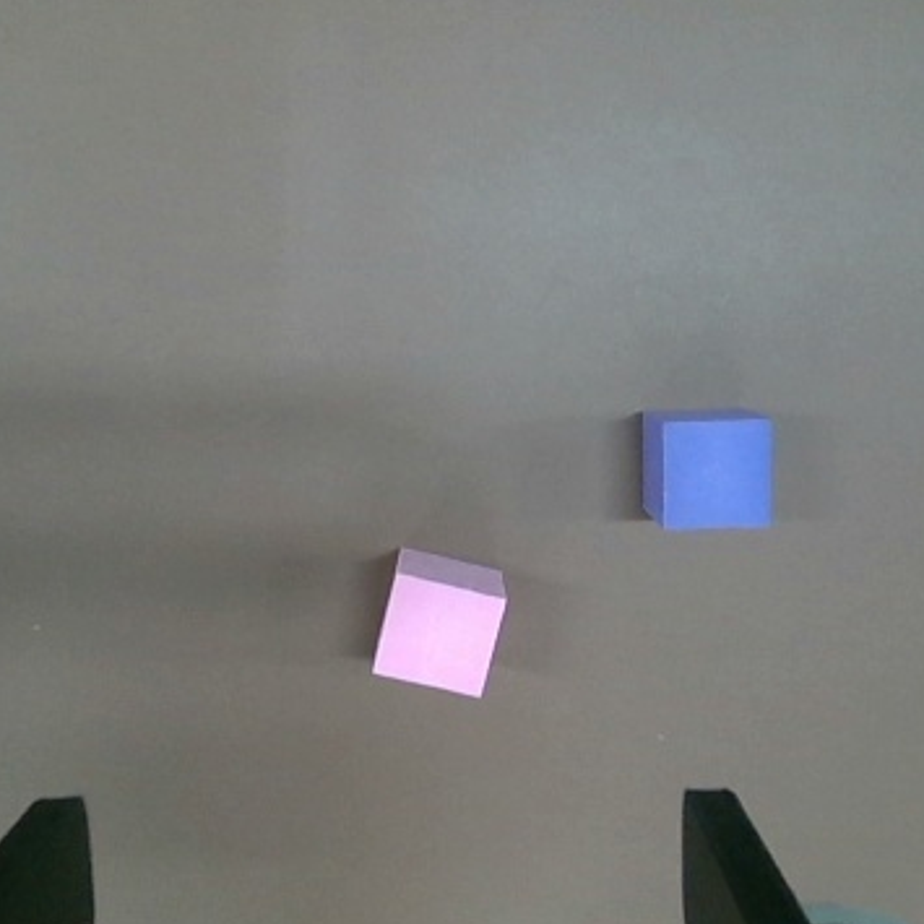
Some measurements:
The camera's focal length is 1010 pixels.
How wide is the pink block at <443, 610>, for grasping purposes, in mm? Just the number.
62
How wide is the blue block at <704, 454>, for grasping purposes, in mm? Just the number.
69
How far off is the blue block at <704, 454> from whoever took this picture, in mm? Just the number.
544
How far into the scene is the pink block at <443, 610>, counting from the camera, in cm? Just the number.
56.1
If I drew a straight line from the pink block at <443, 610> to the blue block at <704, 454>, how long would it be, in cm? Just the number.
16.6
